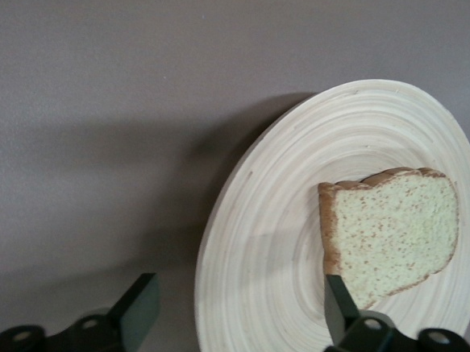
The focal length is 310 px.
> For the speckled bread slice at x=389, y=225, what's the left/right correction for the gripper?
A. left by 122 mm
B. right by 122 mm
B
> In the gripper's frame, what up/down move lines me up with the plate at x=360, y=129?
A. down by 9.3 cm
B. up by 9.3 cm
B
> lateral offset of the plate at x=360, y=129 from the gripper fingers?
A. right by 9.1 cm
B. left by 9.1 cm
A
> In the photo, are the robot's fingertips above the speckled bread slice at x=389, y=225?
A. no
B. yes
A
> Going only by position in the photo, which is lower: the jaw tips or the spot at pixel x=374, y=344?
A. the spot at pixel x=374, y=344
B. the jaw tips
A
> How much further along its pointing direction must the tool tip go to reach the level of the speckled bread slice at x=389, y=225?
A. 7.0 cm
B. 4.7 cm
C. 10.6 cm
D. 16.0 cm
C
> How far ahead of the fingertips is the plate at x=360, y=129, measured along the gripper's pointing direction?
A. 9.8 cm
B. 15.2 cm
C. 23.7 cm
A
